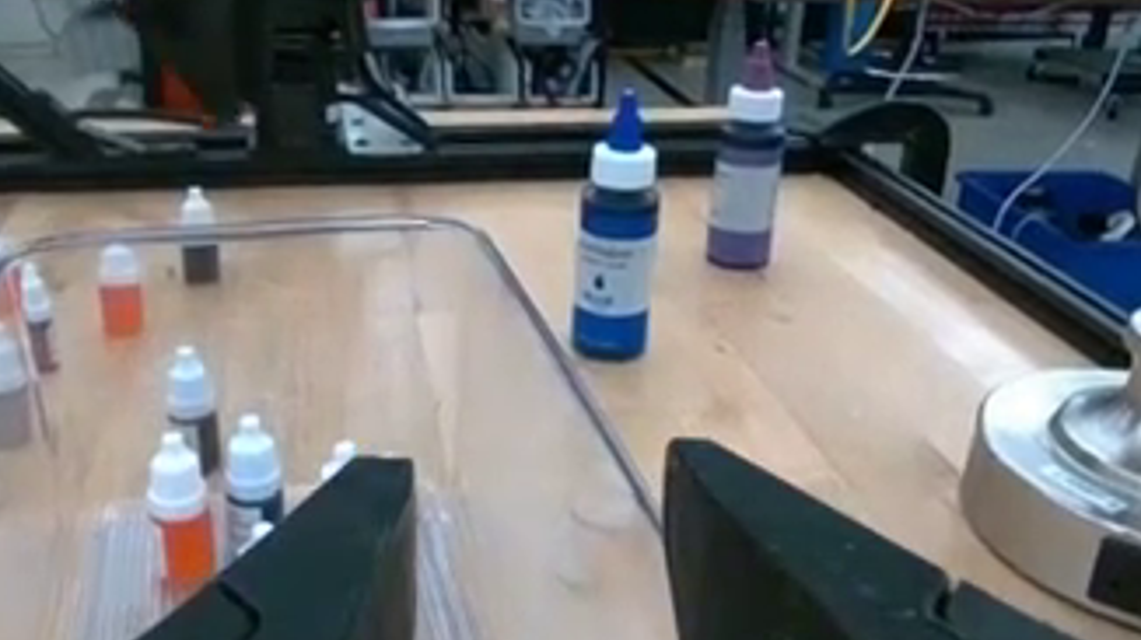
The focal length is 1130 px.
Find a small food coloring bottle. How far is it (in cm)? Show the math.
Pixel: (617, 243)
Edge pixels: (608, 359), (629, 91)
Size in the image = √((629 − 608)² + (359 − 91)²) = 269 px
Real size ≈ 11.8 cm
Distance = focal length × real size ÷ size in the image = 1130 × 11.8 ÷ 269 = 49.6 cm
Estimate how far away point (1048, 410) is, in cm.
39.8
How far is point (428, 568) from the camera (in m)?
0.37
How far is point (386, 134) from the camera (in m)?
0.77
